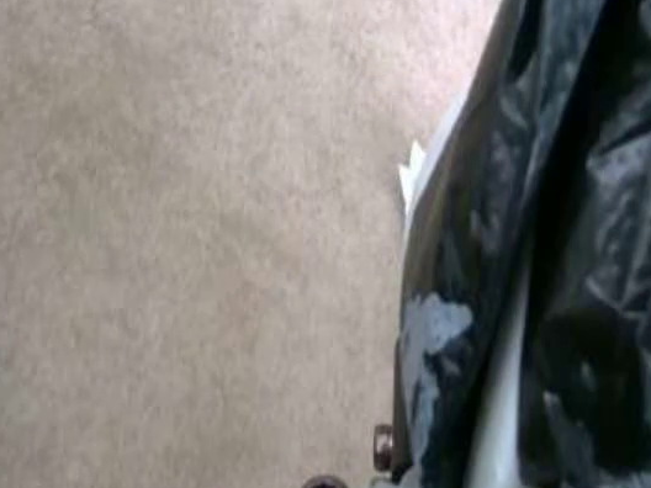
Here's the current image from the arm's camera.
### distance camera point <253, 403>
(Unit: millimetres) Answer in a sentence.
From the viewpoint of this photo, point <253, 403> is 495 mm away.

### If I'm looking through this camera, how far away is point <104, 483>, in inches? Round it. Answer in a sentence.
In this image, the depth of point <104, 483> is roughly 17 in.

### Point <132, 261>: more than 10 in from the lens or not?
Yes.

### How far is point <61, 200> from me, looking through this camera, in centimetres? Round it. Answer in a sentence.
The range from the camera to point <61, 200> is 49 cm.

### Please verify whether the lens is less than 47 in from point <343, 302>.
Yes.

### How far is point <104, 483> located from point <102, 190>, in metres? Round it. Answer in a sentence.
Point <102, 190> lies at a distance from point <104, 483> of about 0.18 m.

